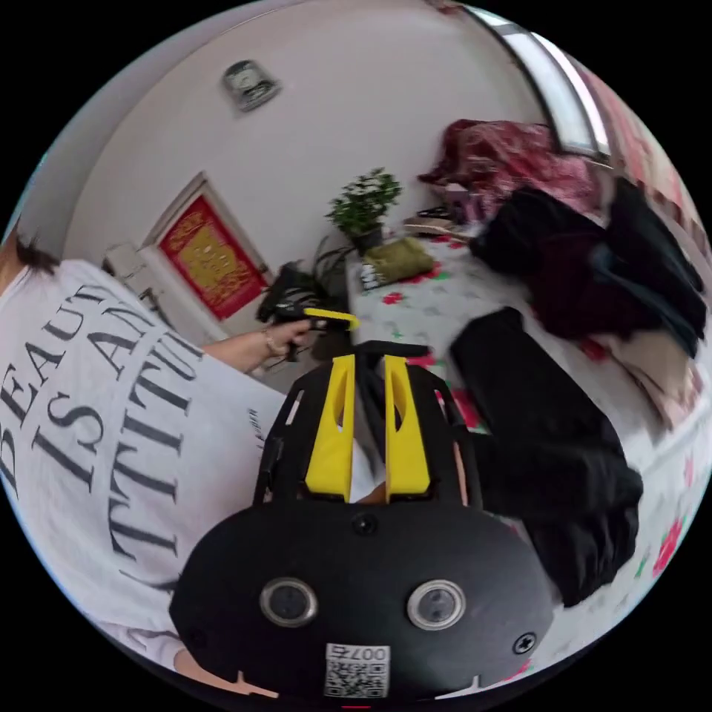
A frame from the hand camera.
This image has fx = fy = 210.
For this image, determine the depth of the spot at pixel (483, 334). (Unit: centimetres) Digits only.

48.4

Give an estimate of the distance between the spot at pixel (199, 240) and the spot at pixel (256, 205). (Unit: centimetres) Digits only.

68.7

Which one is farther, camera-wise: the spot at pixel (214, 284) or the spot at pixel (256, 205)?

spot at pixel (214, 284)

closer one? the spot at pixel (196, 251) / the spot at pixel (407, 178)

spot at pixel (407, 178)

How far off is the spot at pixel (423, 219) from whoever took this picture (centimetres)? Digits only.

116.0

